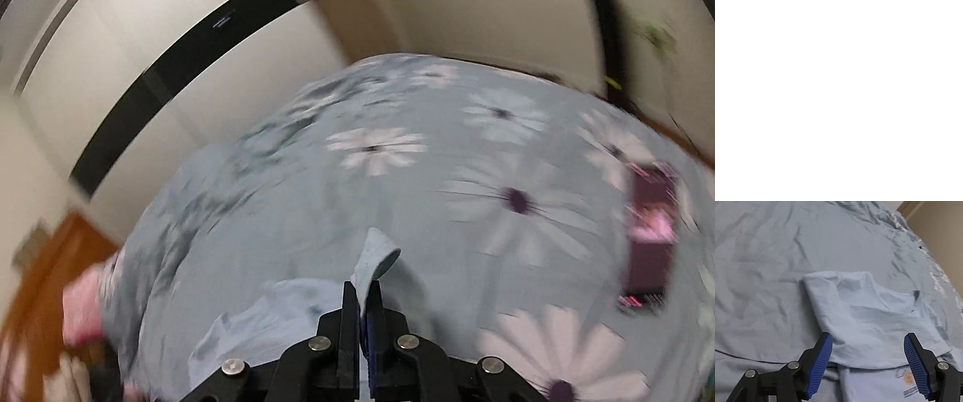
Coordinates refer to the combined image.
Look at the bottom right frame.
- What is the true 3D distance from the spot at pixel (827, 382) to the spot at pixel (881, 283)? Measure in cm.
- It comes to 25.9 cm.
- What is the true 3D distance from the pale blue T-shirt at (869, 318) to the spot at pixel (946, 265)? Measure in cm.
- It comes to 223.0 cm.
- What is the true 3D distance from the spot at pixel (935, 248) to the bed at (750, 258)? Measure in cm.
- It comes to 260.4 cm.
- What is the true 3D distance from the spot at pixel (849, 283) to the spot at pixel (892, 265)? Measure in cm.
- It comes to 25.9 cm.
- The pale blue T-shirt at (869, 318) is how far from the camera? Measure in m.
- About 0.271 m.
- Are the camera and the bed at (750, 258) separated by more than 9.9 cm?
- Yes.
